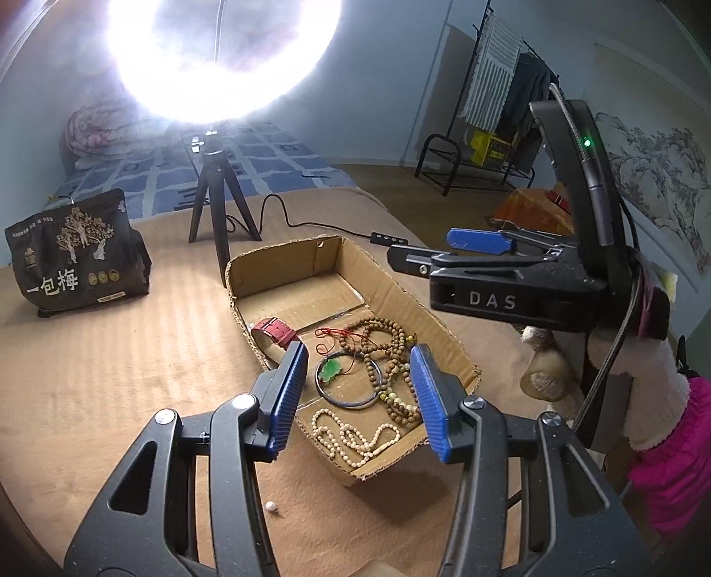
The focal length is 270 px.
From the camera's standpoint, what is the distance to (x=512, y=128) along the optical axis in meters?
1.743

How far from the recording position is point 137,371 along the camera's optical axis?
21.4cm

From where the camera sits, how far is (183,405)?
8.21 inches

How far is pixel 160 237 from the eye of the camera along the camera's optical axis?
37.8cm

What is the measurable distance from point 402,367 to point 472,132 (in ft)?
7.277

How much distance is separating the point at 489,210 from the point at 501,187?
38.08 inches

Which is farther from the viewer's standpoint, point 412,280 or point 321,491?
point 412,280

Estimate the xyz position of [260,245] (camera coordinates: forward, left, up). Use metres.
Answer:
(0.424, 0.156, 0.057)

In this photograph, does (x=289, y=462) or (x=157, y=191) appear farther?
(x=157, y=191)

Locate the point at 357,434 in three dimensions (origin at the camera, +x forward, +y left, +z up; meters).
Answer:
(0.226, -0.001, -0.143)

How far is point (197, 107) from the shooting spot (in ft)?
0.740

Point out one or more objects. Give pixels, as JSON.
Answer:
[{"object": "brown blanket", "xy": [111, 355]}]

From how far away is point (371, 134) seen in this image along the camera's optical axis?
5.802 ft

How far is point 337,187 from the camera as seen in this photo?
65.3 cm

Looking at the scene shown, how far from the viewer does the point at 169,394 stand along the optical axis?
0.693 feet

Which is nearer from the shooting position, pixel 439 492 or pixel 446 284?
pixel 446 284

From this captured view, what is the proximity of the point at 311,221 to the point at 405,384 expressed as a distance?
13.74 inches

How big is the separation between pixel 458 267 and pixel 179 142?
43.30 inches
